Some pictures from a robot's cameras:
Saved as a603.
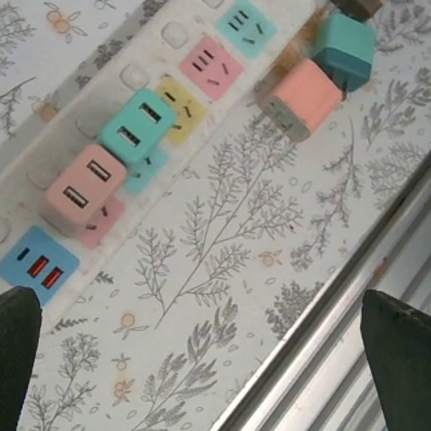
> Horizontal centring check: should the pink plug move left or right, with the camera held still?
left
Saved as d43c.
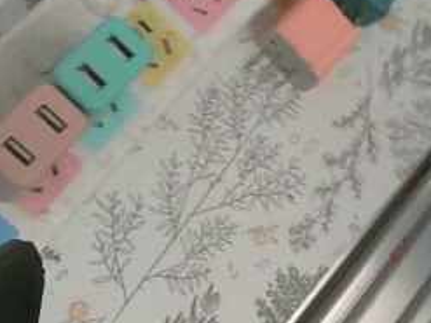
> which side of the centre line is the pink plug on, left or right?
right
